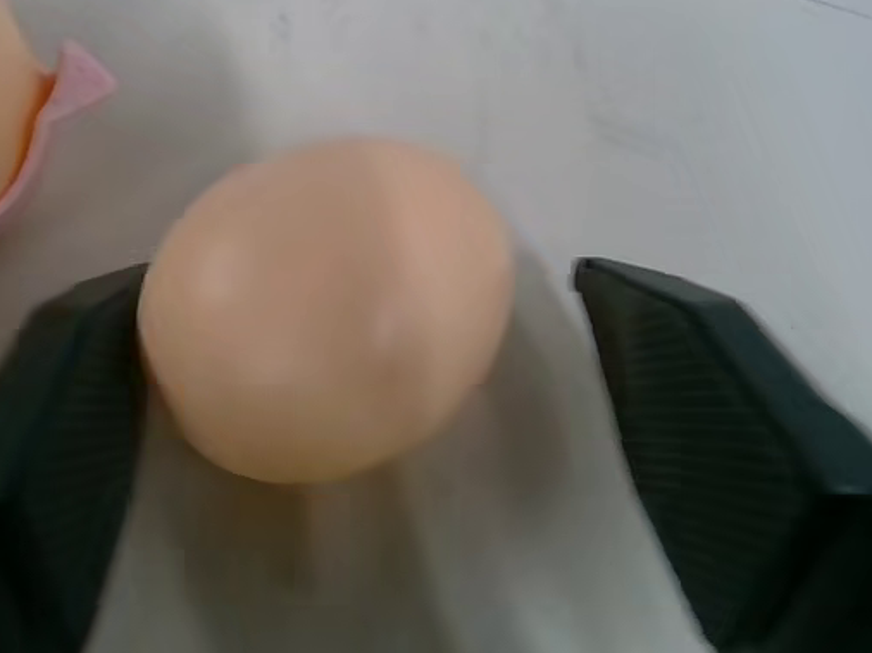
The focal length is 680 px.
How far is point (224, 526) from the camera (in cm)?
8.6
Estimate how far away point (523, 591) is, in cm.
8.4
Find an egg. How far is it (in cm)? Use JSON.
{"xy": [324, 305], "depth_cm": 7.3}
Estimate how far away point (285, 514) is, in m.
0.088
